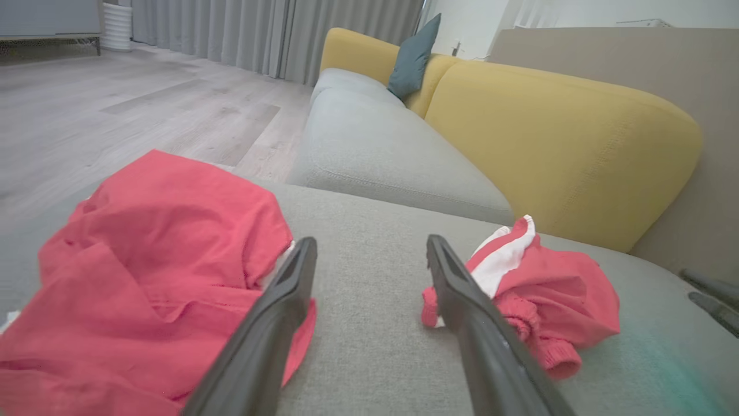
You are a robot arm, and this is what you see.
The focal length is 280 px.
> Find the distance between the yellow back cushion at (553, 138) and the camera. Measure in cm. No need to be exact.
about 70 cm
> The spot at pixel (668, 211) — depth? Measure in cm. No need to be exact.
about 69 cm
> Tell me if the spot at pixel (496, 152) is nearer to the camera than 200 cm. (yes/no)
yes
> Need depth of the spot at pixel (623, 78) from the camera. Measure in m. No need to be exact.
about 0.87 m
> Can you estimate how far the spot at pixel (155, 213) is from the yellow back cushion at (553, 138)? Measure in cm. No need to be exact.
about 83 cm
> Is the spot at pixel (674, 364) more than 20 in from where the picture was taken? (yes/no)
no
